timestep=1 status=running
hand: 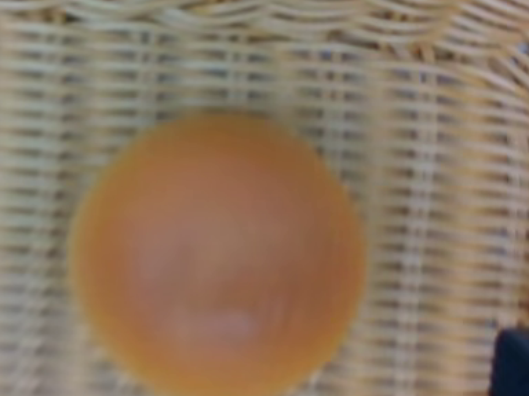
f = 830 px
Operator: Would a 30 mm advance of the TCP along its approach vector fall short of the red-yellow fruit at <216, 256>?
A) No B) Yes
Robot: B
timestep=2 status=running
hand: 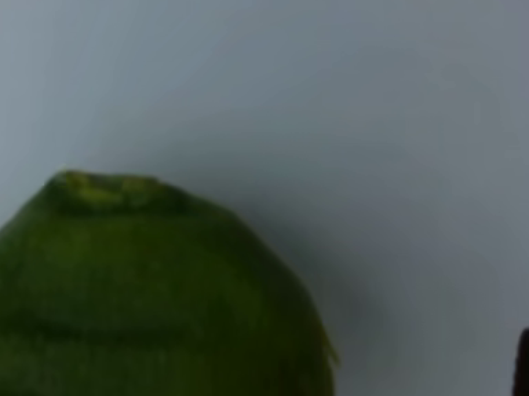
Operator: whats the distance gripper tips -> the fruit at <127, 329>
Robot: 19 mm
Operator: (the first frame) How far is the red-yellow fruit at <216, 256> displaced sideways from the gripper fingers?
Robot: right by 9 mm
